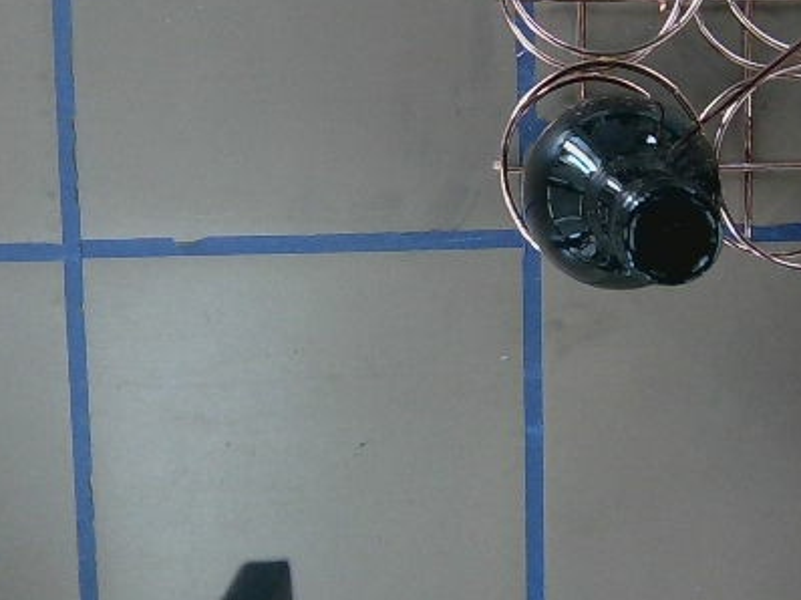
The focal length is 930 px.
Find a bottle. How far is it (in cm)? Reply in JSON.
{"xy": [628, 230], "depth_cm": 24.0}
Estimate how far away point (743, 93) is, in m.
0.446
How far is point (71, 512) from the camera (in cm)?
50.5
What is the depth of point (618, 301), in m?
0.494
